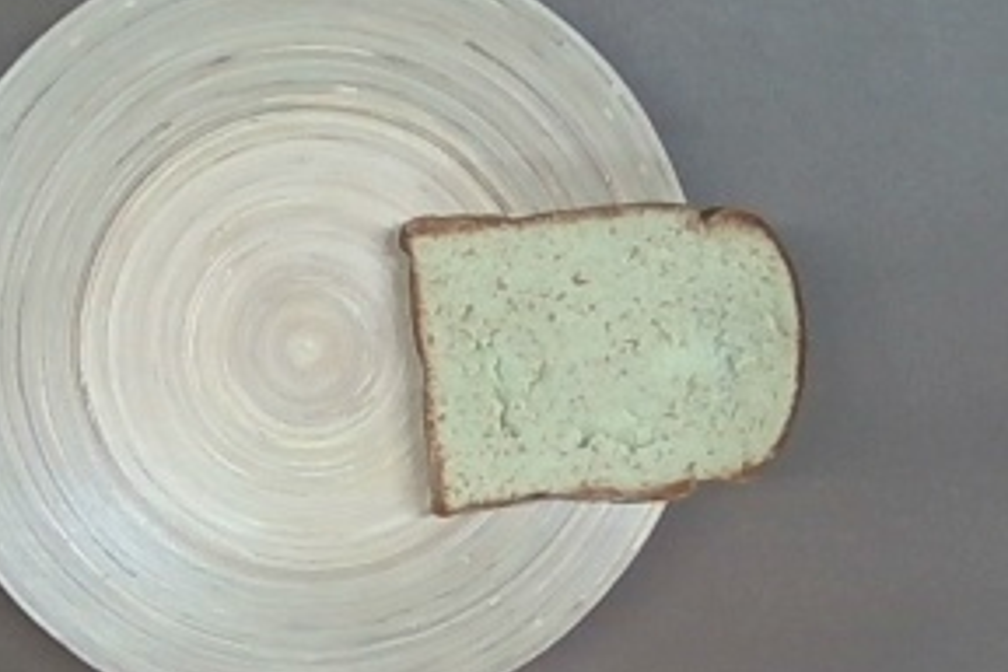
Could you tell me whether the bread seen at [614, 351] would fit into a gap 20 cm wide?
yes
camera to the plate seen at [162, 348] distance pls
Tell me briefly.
The estimated depth of the plate seen at [162, 348] from the camera is 54.0 cm.
